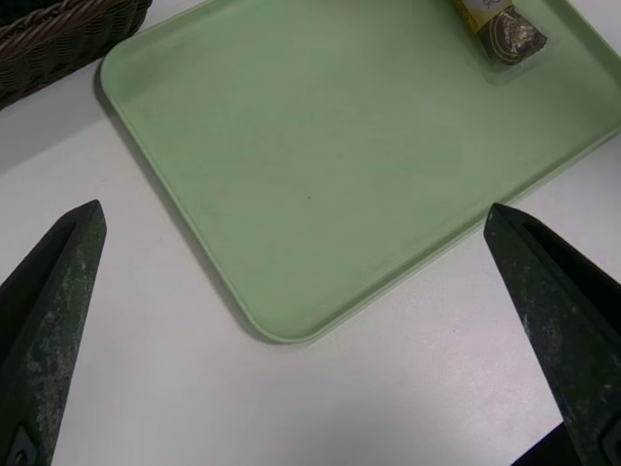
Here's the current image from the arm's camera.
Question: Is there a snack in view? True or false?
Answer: True

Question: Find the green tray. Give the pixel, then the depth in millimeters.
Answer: 323,146, 398 millimetres

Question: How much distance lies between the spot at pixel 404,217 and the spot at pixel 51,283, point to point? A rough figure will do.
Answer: 326 millimetres

